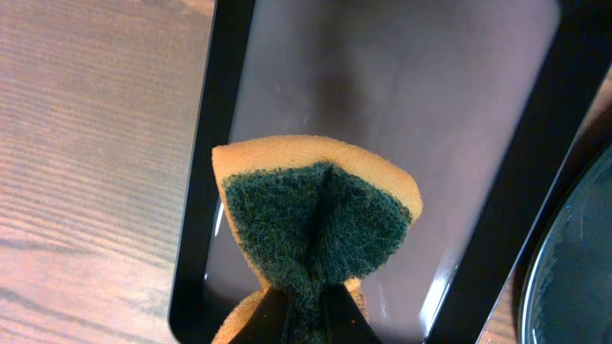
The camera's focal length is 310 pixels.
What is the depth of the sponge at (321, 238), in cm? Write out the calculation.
True span ~ 4.4 cm
Edge pixels: (236, 240), (403, 238)
Span in pixels = sqrt((403 - 236)**2 + (240 - 238)**2) = 167 px
Depth = focal length * true span / span in pixels = 310 * 4.4 / 167 = 8.2 cm
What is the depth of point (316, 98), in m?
0.19
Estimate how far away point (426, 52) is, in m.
0.18
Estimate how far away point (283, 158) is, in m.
0.08
